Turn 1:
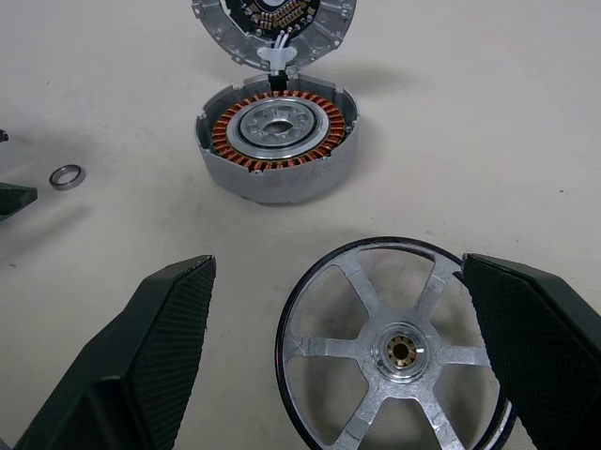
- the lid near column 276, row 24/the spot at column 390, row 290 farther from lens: The lid near column 276, row 24
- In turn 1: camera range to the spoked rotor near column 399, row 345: 12.7 cm
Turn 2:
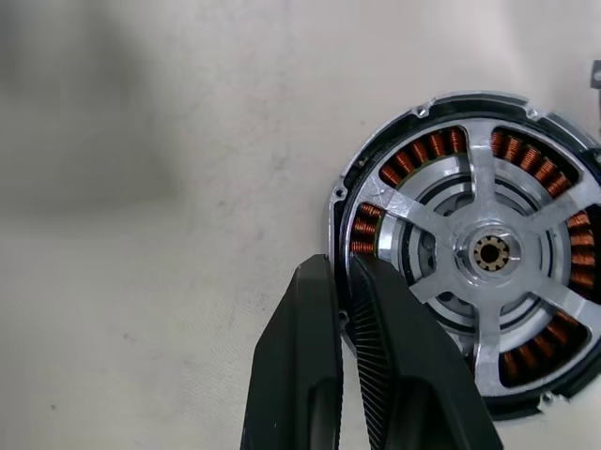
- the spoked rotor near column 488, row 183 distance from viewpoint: 9.7 cm
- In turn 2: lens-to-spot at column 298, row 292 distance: 7.6 cm
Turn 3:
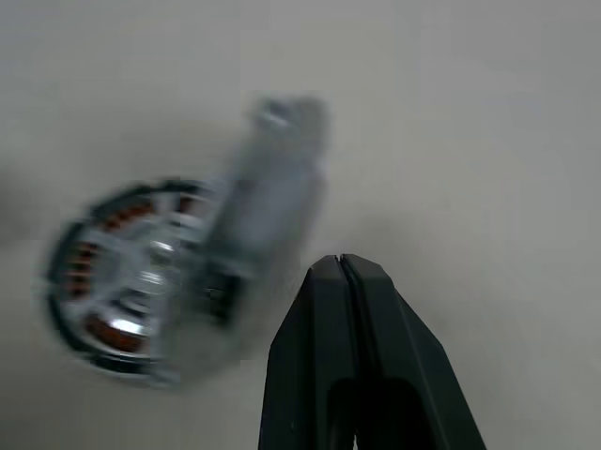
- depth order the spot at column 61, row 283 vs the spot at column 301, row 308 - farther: The spot at column 61, row 283
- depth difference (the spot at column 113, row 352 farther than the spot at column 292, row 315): 7.2 cm
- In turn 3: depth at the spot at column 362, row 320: 6.7 cm
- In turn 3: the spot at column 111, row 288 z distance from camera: 15.7 cm
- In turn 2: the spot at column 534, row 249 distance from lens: 9.5 cm
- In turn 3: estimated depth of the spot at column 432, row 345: 6.6 cm
